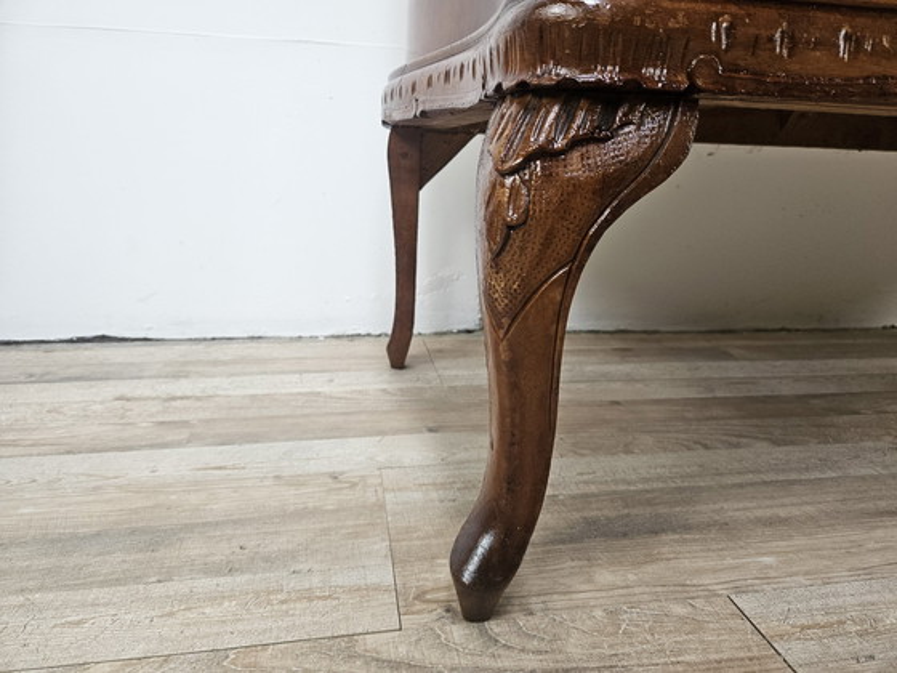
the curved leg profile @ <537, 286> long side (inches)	10.0
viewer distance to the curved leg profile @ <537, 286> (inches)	18.8
